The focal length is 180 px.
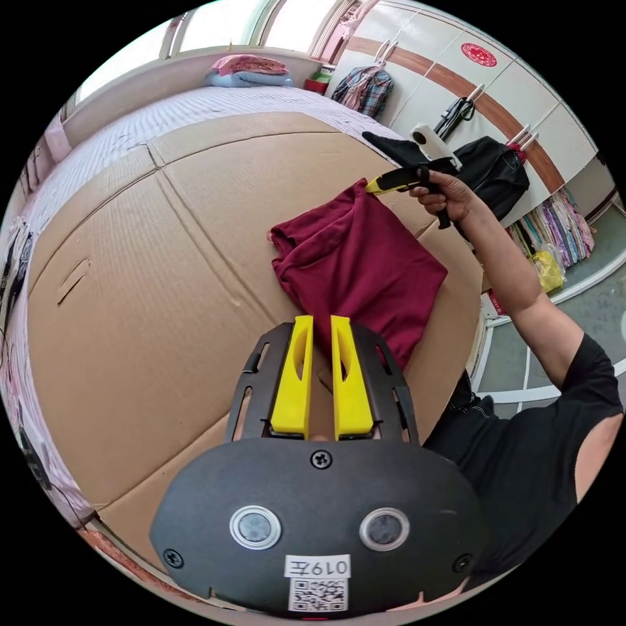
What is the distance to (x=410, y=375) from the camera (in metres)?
0.282

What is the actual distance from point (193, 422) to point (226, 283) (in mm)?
189

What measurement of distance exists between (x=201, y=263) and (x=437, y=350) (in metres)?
0.445

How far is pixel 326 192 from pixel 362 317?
303 millimetres

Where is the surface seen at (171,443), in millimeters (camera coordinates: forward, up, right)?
(153, -157, -182)

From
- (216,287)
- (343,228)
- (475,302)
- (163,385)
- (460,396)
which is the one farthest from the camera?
(475,302)

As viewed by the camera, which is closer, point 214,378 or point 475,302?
point 214,378

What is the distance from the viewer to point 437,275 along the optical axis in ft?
1.132

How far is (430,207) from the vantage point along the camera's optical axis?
0.293m

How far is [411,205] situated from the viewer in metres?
0.476

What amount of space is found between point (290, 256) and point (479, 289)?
63.4 cm

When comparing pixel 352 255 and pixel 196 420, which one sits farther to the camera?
pixel 352 255

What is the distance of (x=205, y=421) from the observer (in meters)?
0.178

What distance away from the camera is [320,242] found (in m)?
0.258

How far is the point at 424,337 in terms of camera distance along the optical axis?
0.317m

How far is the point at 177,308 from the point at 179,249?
0.329 ft

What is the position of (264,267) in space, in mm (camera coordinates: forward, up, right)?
(260, 75, -78)

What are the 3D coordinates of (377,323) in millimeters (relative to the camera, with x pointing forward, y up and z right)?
(262, -8, 89)

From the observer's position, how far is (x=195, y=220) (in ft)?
0.823

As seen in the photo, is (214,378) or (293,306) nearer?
(214,378)

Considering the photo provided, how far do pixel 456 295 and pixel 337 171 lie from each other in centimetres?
46.3

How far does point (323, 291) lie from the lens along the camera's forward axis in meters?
0.244

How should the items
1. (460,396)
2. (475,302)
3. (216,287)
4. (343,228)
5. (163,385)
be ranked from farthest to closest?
(475,302) > (460,396) > (343,228) > (216,287) > (163,385)
